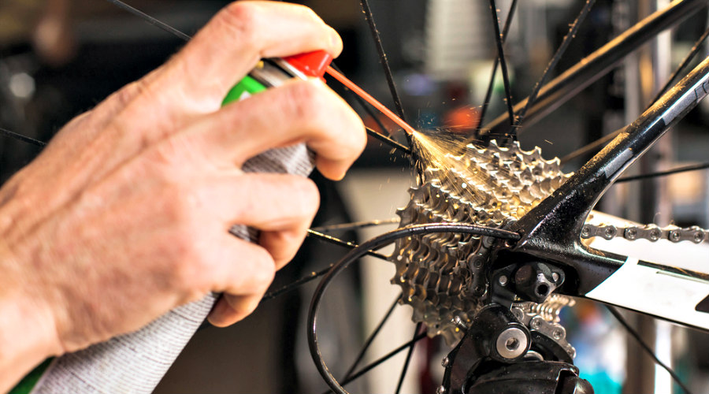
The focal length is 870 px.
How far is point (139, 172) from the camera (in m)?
0.346
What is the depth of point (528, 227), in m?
0.423
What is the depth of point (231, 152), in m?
0.346
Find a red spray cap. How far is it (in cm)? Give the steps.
Pixel: (311, 62)
Edges: (283, 58), (329, 63)
Size in the image = sqrt((329 - 283)^2 + (63 - 58)^2) = 46 px
Actual size: about 2.0 cm
Depth = focal length * actual size / size in the image = 870 * 2.0 / 46 = 37.8 cm
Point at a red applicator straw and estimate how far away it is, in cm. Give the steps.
Pixel: (323, 66)
Edges: (295, 55), (414, 131)
Size in the image = sqrt((414 - 295)^2 + (131 - 55)^2) = 141 px
Actual size: about 6.2 cm
Depth = focal length * actual size / size in the image = 870 * 6.2 / 141 = 38.3 cm
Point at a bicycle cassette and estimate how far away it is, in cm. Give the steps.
Pixel: (464, 202)
Edges: (413, 320), (516, 142)
Size in the image = sqrt((516 - 413)^2 + (320 - 142)^2) = 206 px
Actual size: about 11.7 cm
Depth = focal length * actual size / size in the image = 870 * 11.7 / 206 = 49.4 cm
